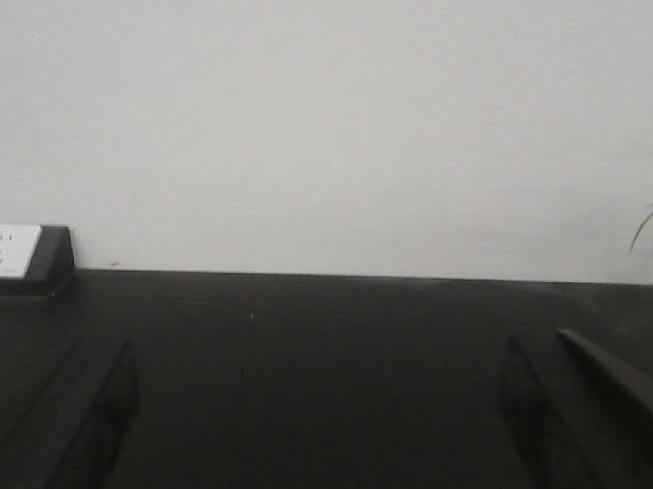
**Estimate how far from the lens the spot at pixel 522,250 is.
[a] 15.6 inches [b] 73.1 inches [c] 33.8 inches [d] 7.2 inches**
[c]

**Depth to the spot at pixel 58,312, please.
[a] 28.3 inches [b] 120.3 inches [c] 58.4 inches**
[a]

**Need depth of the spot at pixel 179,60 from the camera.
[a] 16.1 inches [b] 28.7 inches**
[b]

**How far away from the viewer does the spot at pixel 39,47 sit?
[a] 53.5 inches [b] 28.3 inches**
[b]

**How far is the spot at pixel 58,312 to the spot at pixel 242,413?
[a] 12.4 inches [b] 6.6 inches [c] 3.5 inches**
[a]

